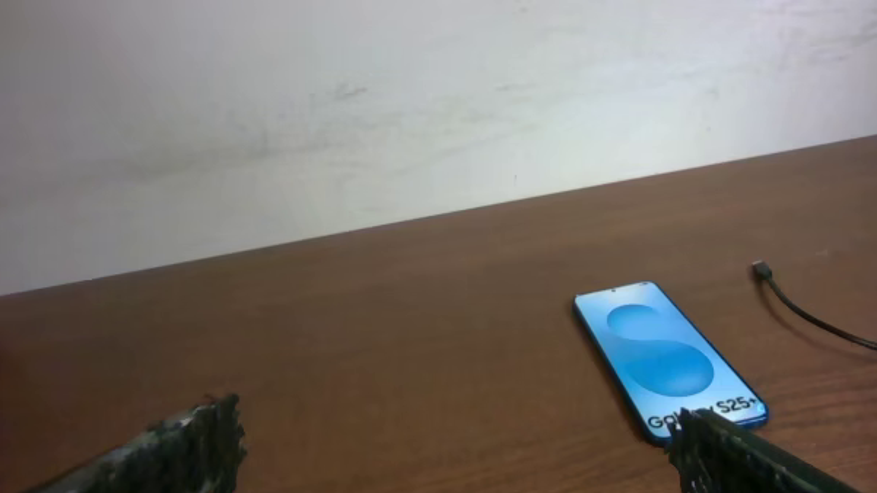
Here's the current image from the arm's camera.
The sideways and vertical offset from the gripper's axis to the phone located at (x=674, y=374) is 14 cm to the right and 14 cm down.
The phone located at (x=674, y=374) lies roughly 27 cm from the fingertips.
